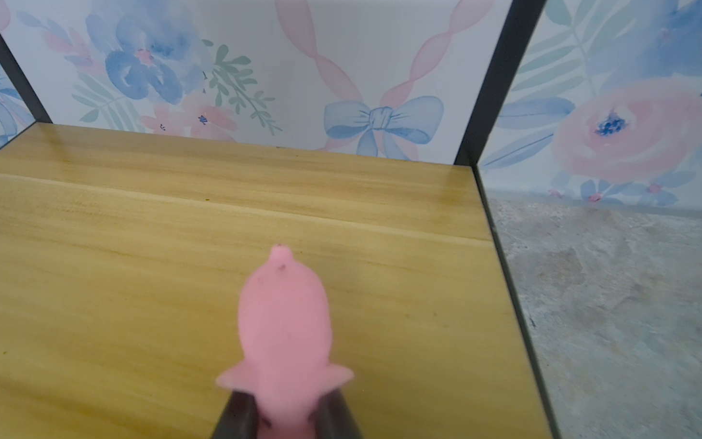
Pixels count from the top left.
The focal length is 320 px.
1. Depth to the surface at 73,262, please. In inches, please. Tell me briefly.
In camera coordinates, the surface at 73,262 has a depth of 4.9 in.
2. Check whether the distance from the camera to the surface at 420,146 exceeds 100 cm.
No.
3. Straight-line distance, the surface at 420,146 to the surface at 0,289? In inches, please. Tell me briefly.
Between the surface at 420,146 and the surface at 0,289, the distance is 16.7 in.
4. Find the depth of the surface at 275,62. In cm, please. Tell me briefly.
Seen from the camera, the surface at 275,62 lies at a depth of 36.8 cm.
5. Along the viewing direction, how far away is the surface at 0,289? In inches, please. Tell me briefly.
The surface at 0,289 is at a depth of 4.4 in.
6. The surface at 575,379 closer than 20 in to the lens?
Yes.
